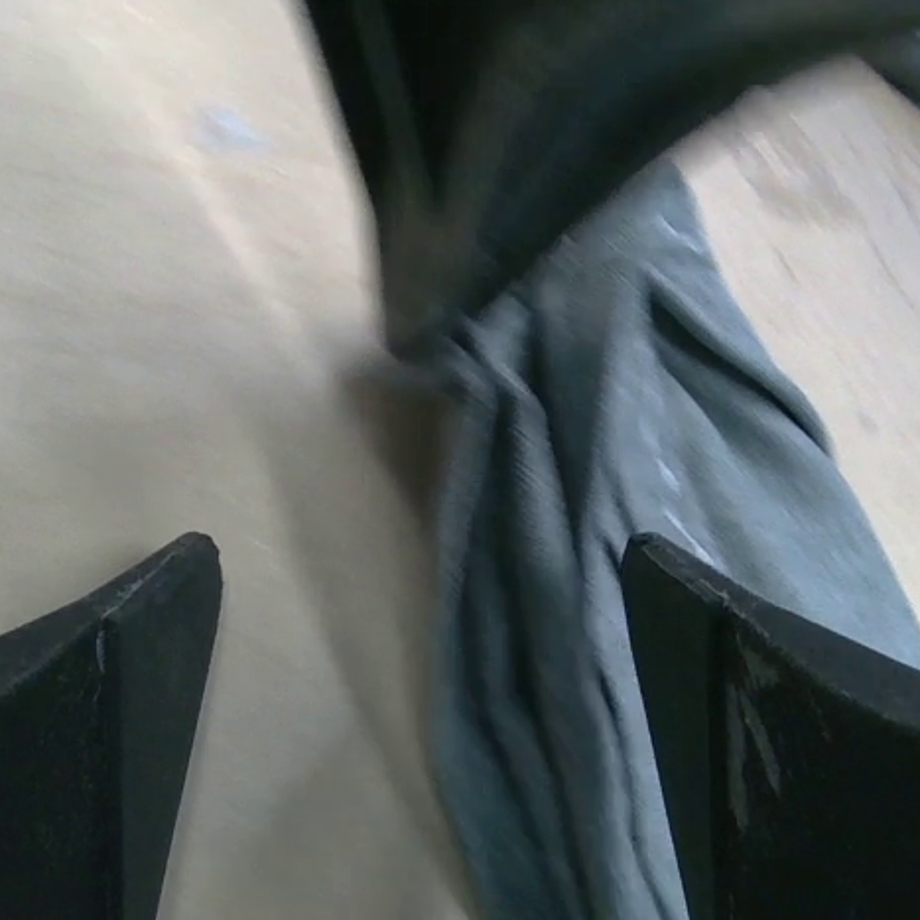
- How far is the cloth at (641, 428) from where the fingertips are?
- That's about 3 inches.
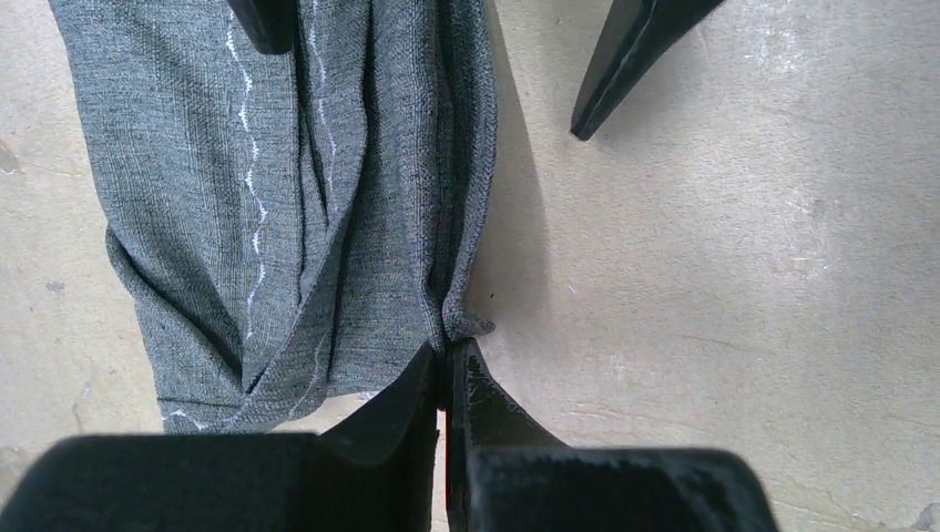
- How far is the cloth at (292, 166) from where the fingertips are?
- That's about 3 inches.
